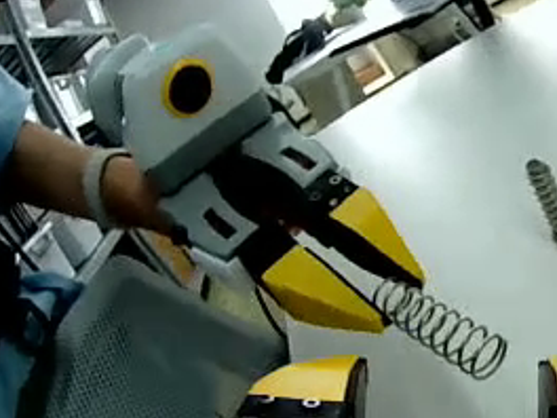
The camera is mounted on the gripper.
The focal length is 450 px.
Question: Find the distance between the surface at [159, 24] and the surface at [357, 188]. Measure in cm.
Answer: 472 cm

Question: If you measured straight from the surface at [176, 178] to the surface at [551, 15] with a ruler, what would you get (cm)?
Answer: 70 cm

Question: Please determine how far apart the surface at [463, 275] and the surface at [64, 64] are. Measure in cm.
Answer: 364 cm

